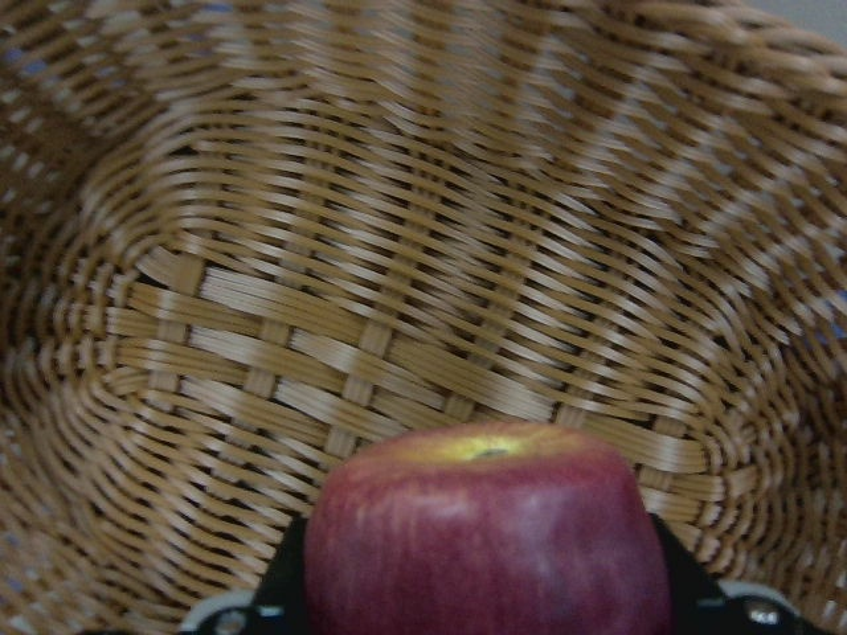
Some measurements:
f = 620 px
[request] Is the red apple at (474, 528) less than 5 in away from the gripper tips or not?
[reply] Yes.
